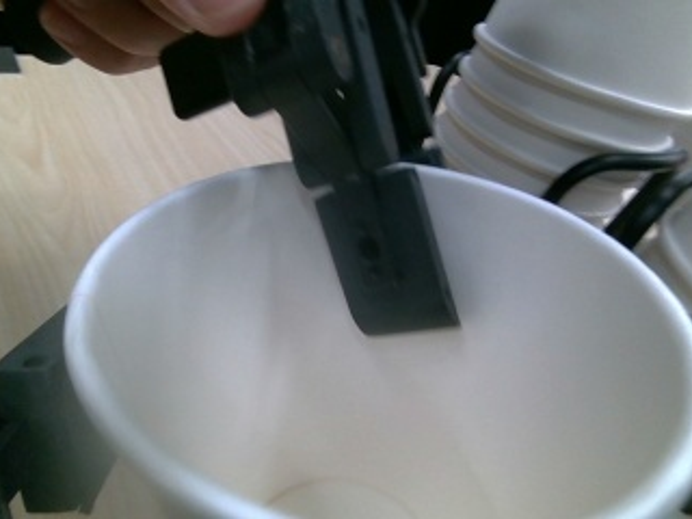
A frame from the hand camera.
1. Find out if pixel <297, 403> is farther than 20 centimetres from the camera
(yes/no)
no
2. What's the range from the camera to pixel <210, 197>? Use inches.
3.4
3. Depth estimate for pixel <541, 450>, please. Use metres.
0.084
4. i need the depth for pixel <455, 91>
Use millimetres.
202
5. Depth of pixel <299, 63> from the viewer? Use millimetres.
71
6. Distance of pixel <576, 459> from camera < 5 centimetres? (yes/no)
no
